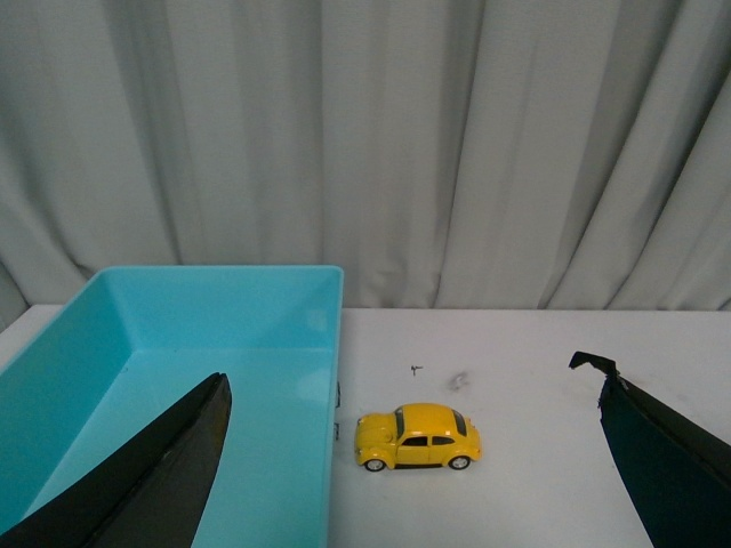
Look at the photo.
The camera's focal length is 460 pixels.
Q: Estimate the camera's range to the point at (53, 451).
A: 37.1 centimetres
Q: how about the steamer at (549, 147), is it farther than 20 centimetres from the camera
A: no steamer in this image
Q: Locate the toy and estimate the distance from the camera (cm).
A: (417, 436), 36.3 centimetres
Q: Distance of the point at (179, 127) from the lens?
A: 44.2 centimetres
